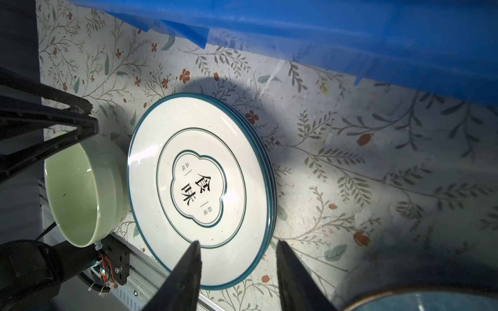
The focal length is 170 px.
How far does the arm still need to advance before the fingertips are even with the plate at x=203, y=189?
Answer:
10.1 centimeters
In which direction and by how much should the end effector translate sideways to align with the plate at x=203, y=189?
Answer:
left by 4.1 centimeters
Measure the sideways offset of the bright blue plastic bin at x=422, y=44 from the jaws.
Answer:
right by 5.8 centimeters
Up or down from the gripper's aim in the wrist cam: how far to the bright blue plastic bin at x=422, y=44?
Answer:
up by 9.1 centimeters
